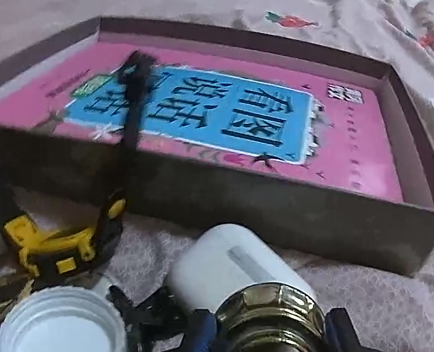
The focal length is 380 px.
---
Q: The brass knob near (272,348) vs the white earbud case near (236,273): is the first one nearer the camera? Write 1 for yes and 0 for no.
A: 1
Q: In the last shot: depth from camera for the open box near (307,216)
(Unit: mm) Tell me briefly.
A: About 155 mm from the camera.
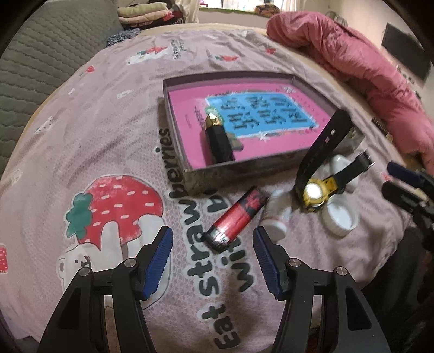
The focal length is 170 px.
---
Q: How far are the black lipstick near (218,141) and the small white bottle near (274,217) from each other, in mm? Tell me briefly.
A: Around 93 mm.
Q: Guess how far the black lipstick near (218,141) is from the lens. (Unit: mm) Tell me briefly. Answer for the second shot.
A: Approximately 170 mm.
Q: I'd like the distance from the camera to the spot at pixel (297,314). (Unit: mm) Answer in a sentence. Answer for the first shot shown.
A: It's 105 mm away.
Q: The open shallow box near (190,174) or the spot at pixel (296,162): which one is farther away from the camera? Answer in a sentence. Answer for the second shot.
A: I'd go with the spot at pixel (296,162).
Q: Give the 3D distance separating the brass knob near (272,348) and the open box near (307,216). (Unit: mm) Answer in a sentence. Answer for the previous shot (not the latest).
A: It's about 72 mm.
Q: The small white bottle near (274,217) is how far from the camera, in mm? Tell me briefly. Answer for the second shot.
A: About 140 mm from the camera.
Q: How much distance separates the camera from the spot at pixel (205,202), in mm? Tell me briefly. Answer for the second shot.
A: 165 mm.
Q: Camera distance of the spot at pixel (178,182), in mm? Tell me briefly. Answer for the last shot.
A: Roughly 172 mm from the viewpoint.
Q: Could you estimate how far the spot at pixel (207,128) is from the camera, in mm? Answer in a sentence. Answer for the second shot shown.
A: I'd estimate 188 mm.
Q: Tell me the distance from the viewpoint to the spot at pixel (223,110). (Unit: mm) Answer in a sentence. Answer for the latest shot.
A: I'd say 238 mm.
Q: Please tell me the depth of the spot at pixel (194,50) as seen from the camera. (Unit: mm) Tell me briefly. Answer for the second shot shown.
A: 401 mm.
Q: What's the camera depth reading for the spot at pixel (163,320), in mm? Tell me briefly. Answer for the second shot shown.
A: 104 mm or so.
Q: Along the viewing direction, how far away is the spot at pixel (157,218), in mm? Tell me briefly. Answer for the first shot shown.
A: Approximately 178 mm.
